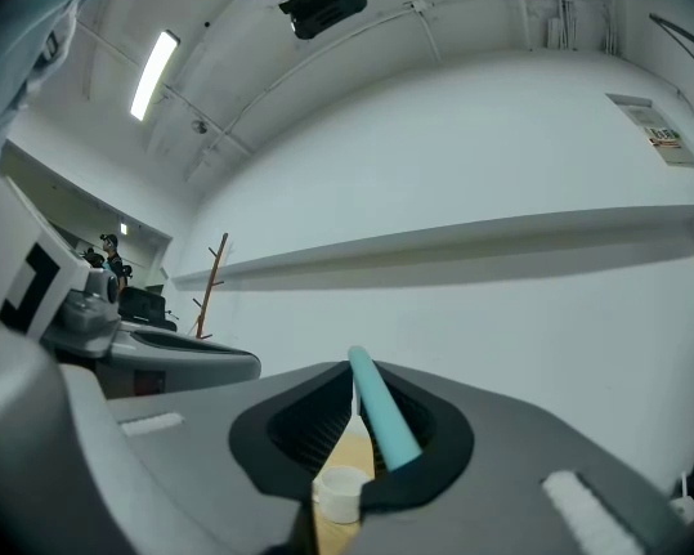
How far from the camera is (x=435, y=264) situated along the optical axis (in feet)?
2.240

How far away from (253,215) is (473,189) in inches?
54.38

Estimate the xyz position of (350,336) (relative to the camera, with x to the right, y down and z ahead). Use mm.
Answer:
(15, 241, 775)

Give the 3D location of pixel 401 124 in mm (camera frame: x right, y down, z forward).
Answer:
(278, -804, 828)

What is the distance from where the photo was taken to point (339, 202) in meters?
0.854

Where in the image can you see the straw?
[381,424]

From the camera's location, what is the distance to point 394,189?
2.322 feet

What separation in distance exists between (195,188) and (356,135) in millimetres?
3512

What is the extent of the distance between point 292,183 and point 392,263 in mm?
867

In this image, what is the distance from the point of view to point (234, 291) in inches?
55.43

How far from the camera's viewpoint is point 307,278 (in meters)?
1.016

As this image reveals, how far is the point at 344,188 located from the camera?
0.872 metres

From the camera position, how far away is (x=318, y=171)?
104.9 centimetres

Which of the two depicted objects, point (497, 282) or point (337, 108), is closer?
point (497, 282)

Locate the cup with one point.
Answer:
(340, 496)

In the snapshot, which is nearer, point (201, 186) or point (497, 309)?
point (497, 309)

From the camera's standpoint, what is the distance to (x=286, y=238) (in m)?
0.977

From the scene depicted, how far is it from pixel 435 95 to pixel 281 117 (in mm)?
1659

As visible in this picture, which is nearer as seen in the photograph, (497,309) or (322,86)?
(497,309)
